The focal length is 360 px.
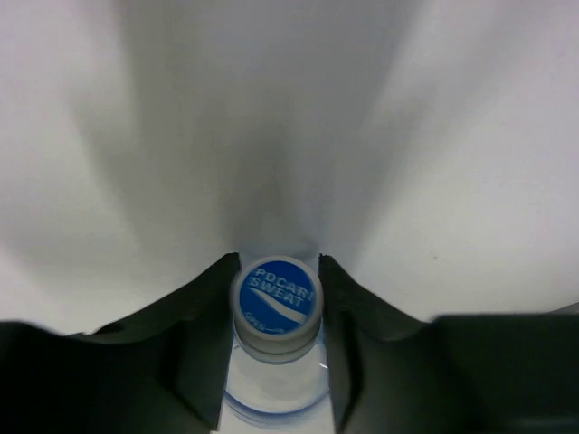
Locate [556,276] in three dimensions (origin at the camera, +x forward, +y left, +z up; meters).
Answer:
(0.199, -0.150, -0.033)

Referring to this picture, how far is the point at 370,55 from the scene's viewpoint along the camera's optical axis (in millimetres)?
79

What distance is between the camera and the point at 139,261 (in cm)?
16.9

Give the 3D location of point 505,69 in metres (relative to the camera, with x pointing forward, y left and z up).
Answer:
(0.083, -0.050, 0.035)

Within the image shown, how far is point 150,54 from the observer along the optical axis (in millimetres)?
77

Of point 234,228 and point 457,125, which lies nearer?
point 457,125

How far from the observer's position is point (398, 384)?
0.046m

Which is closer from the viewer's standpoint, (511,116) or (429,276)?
(511,116)

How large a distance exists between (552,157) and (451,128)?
40mm

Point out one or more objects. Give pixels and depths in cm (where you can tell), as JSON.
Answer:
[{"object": "clear plastic bottle", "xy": [276, 363]}, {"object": "blue-topped white cap", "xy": [276, 297], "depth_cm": 11.0}]

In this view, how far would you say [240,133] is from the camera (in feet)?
0.323

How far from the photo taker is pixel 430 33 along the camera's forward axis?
0.075 m

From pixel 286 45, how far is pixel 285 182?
4.9cm

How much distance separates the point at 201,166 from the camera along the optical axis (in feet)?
0.361

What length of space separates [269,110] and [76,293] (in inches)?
6.92

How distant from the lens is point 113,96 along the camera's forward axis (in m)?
0.086

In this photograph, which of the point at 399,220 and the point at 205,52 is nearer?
the point at 205,52

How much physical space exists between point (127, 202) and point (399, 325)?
0.101 metres
